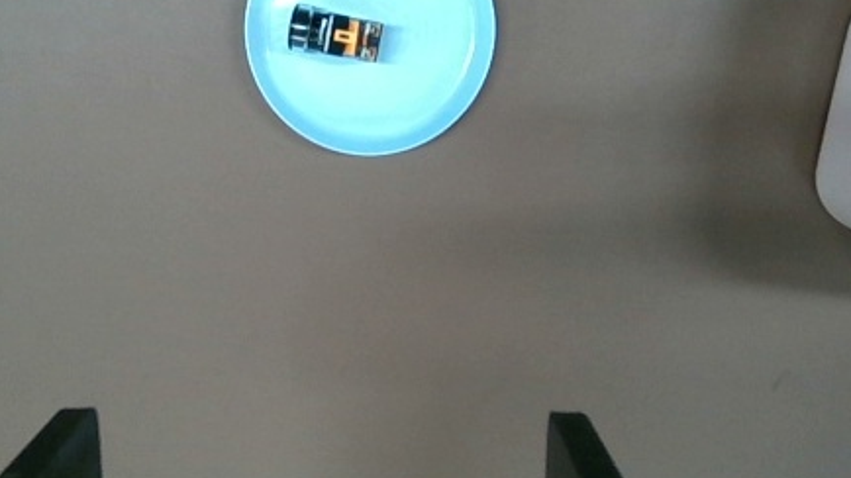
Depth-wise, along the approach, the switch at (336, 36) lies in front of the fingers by 39.3 centimeters.
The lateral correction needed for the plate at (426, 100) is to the right.
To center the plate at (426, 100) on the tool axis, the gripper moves 5.2 centimeters to the right and 7.6 centimeters up.
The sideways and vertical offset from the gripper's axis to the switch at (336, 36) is 1.5 centimeters to the left and 12.2 centimeters up.
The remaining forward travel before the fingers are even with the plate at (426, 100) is 43.0 centimeters.
